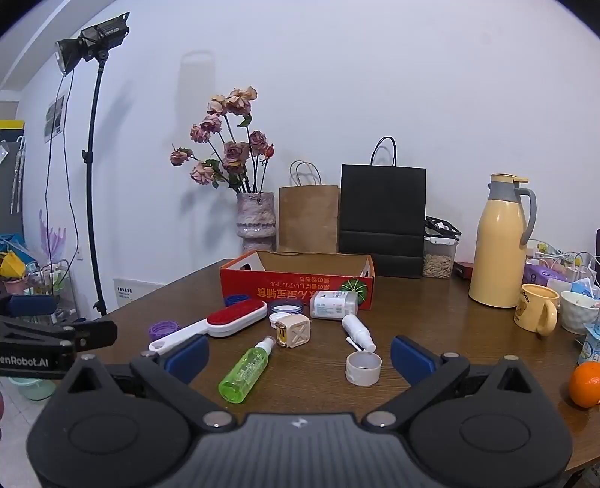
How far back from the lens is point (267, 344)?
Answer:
37.4 centimeters.
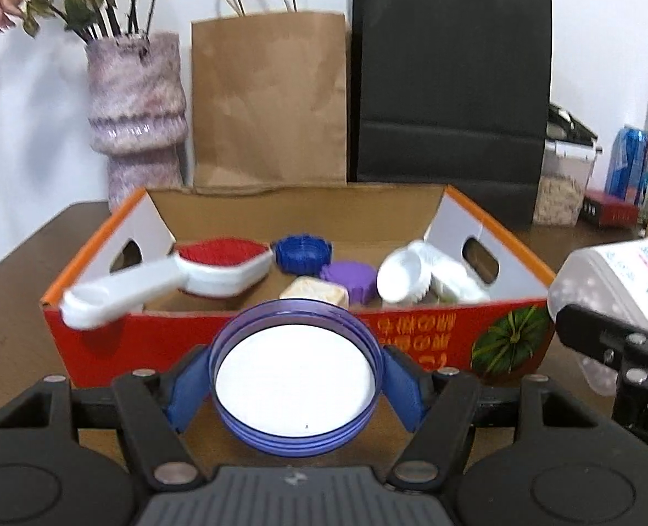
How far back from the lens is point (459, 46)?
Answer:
42.0 centimeters.
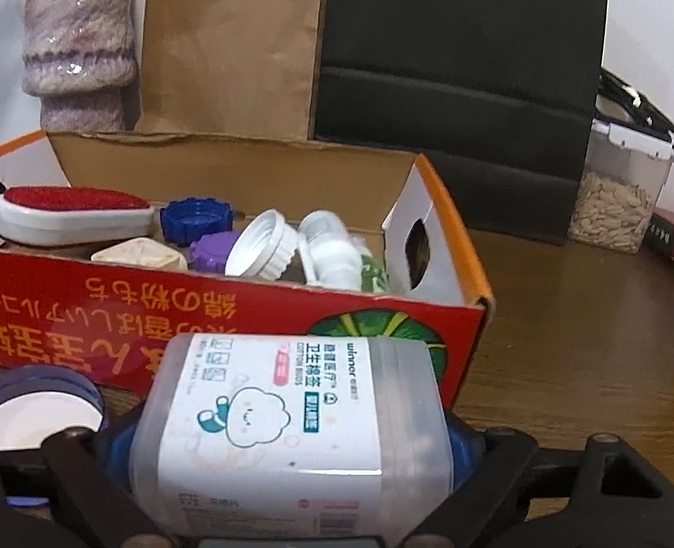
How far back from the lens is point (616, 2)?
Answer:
41.9 centimeters.
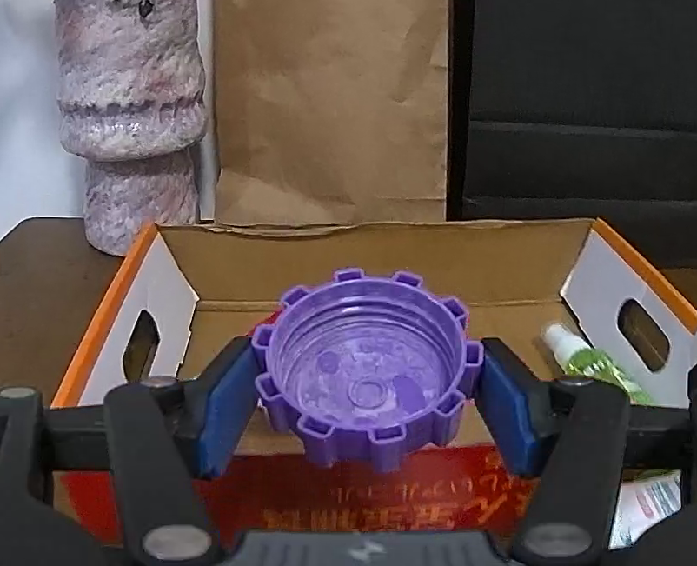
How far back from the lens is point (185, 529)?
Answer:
6.7 centimeters.
